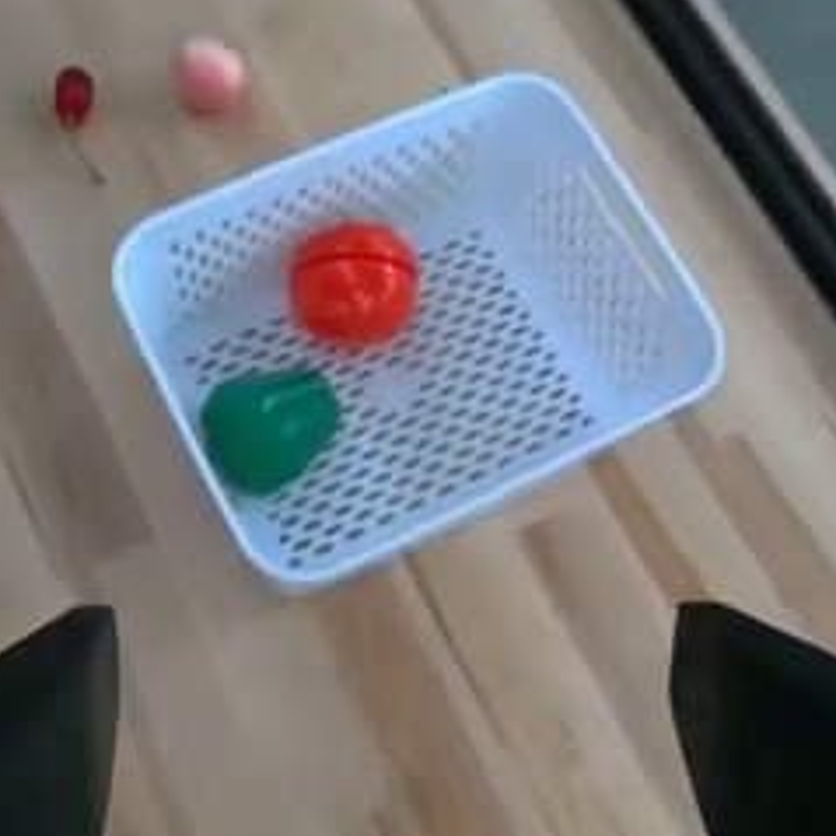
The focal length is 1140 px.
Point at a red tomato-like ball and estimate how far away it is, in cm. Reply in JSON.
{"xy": [351, 285], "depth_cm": 45.3}
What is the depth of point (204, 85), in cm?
51.3
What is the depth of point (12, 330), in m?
0.493
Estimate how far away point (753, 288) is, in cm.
52.1
